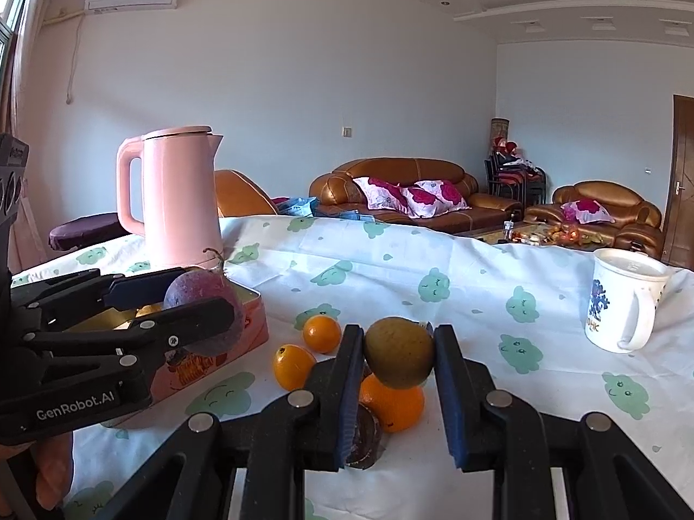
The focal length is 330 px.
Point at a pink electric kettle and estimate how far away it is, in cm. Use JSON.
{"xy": [179, 229], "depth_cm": 43.4}
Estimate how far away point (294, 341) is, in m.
0.308
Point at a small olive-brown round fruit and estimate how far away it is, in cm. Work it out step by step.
Pixel: (399, 348)
Opposite edges: (399, 317), (399, 389)
Apparent size = 389 - 317 = 72 px
Real size: about 2.5 cm
Distance from the camera = focal length * real size / apparent size = 330 * 2.5 / 72 = 11.5 cm
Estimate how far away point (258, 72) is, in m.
2.286
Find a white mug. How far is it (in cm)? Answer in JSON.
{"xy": [628, 282], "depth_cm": 27.0}
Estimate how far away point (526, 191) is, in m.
3.791
